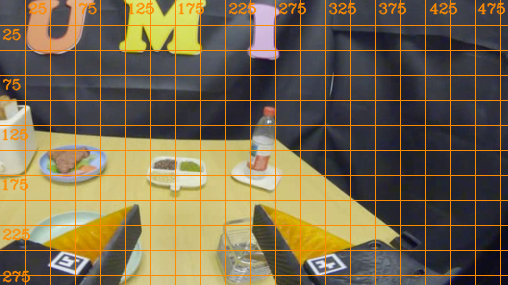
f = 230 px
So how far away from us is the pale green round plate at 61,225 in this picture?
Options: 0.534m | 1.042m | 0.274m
0.274m

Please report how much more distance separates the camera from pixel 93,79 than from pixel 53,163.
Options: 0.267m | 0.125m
0.267m

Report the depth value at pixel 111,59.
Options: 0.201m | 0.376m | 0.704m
0.704m

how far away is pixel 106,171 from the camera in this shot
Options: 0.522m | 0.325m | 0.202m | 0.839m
0.522m

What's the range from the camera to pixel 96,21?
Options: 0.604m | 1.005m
0.604m

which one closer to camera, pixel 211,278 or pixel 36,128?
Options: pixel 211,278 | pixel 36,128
pixel 211,278

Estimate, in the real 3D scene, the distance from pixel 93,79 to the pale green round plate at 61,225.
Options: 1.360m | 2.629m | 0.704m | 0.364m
0.704m

